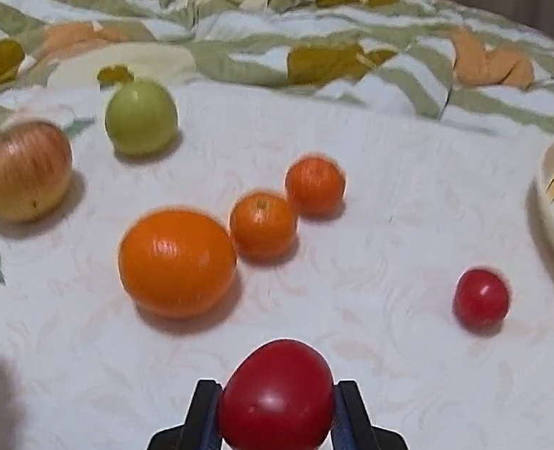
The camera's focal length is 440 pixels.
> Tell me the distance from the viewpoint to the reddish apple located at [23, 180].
235 millimetres
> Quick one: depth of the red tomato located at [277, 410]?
98 millimetres
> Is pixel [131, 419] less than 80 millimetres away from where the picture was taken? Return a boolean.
false
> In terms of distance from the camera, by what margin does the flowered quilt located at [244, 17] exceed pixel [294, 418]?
757 millimetres
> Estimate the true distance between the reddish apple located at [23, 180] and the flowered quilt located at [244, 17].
745 millimetres
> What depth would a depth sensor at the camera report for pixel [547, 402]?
185 millimetres
